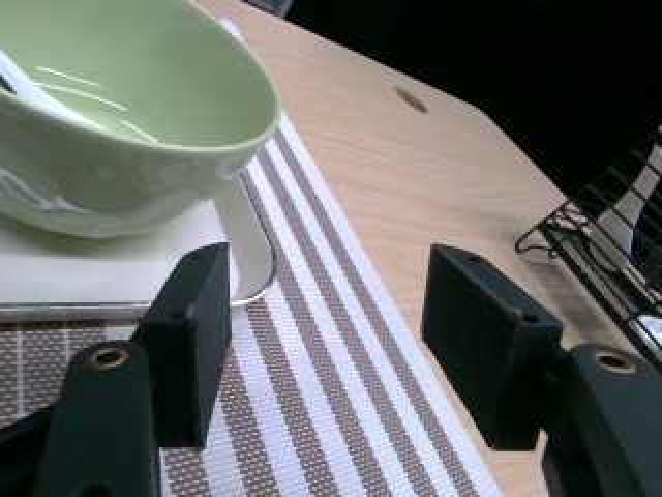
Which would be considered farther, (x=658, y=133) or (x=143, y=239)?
(x=658, y=133)

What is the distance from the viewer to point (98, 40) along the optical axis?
0.601ft

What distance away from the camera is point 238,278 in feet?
0.617

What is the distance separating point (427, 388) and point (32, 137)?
0.188 meters

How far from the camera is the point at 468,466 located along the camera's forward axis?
0.645 feet

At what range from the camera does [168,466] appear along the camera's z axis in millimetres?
126

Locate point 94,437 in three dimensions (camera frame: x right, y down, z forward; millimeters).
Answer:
(-26, 21, 47)

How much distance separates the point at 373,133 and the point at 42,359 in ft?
1.113

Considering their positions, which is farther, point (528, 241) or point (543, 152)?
point (543, 152)

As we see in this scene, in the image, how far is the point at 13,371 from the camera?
11.9 centimetres

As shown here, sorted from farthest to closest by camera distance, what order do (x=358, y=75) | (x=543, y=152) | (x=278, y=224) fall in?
(x=543, y=152) → (x=358, y=75) → (x=278, y=224)

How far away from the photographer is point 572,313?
15.04 inches

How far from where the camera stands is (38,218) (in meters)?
0.127

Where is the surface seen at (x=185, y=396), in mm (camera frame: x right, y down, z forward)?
(-23, 24, 70)

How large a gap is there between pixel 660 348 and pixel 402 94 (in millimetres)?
375

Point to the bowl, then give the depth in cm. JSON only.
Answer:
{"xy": [145, 104], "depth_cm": 19.9}

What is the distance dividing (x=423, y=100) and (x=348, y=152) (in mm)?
291

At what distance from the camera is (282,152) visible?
291mm
